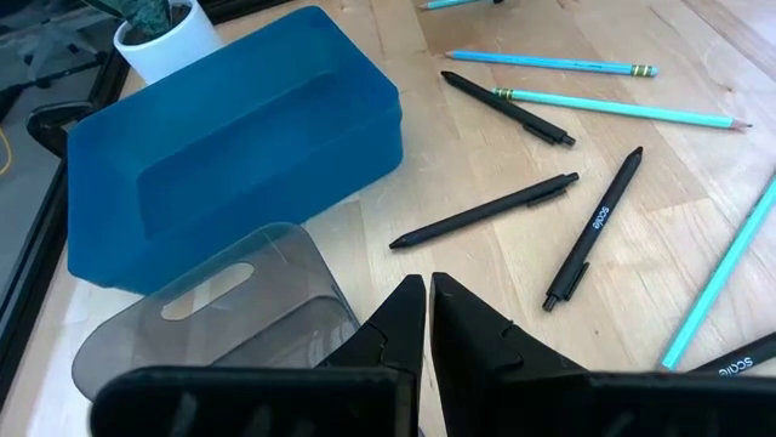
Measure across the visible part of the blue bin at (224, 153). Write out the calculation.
True size ≈ 25.4 cm
Opposite edges: (69, 234), (381, 74)
Size in pixels = √((381 − 69)² + (234 − 74)²) = 351 px
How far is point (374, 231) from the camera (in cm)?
30.2
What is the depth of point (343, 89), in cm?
39.9
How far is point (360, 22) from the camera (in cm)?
46.4
